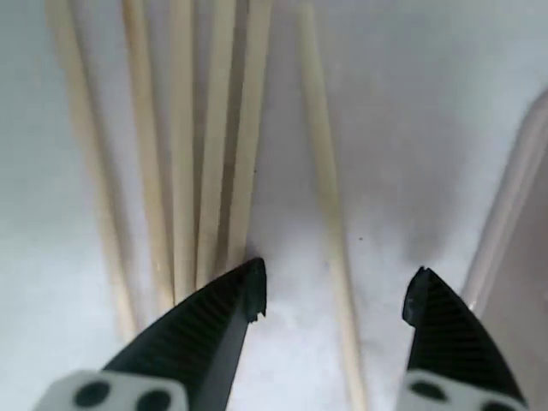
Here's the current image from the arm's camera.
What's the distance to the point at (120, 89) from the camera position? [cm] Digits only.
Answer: 11.3
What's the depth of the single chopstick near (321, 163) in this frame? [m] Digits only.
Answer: 0.123
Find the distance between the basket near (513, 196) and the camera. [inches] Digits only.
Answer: 5.2
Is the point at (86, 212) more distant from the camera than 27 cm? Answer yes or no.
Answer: no
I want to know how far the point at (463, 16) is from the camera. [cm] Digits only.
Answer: 11.2
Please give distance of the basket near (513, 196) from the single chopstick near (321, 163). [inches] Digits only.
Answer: 2.6
